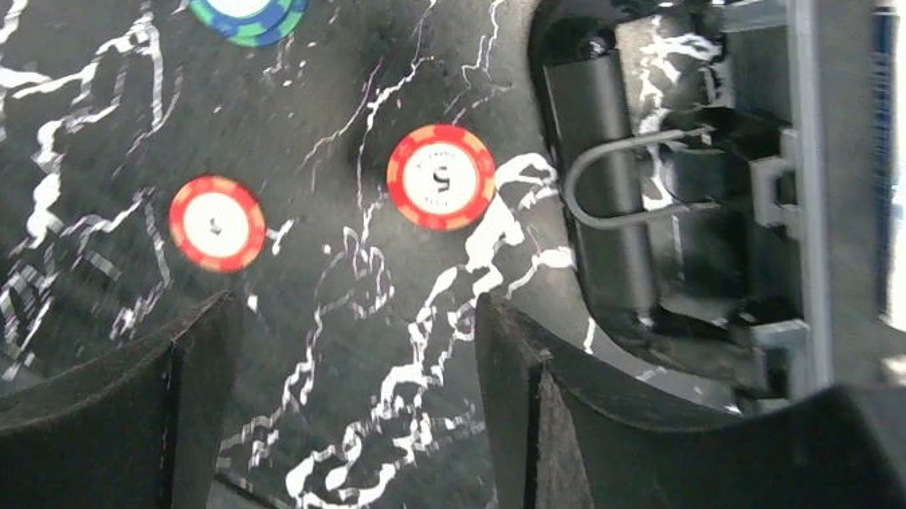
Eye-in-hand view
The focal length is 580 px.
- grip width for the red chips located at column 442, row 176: 39 mm.
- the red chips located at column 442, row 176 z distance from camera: 214 mm.
